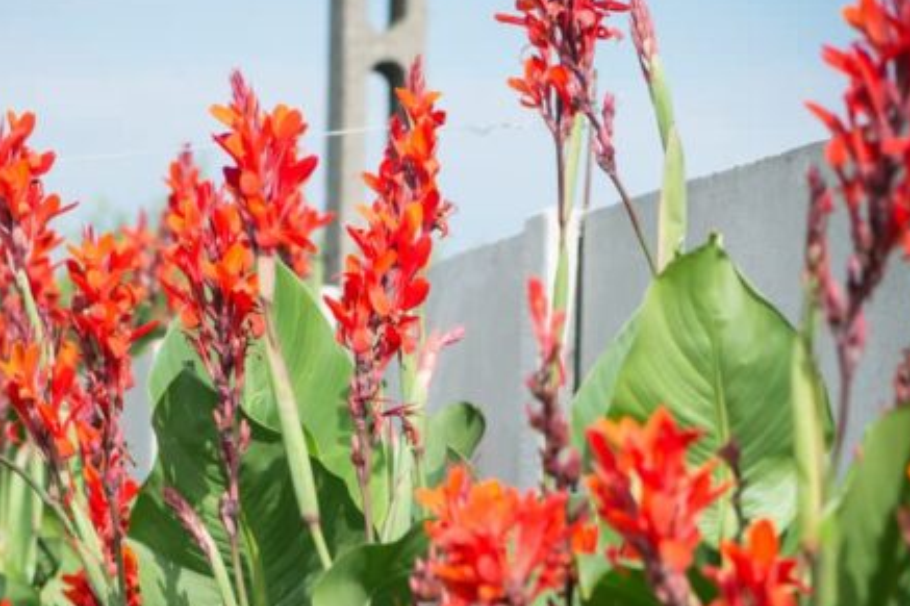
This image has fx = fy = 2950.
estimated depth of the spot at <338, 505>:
8.2 ft
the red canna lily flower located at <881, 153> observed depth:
5.8 ft
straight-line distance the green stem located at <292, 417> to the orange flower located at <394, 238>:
0.6 ft
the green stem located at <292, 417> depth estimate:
7.3 ft
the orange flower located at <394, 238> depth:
7.6 ft
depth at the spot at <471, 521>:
6.2 ft
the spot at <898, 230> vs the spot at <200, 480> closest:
The spot at <898, 230>
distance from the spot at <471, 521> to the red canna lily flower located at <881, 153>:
1.1 ft
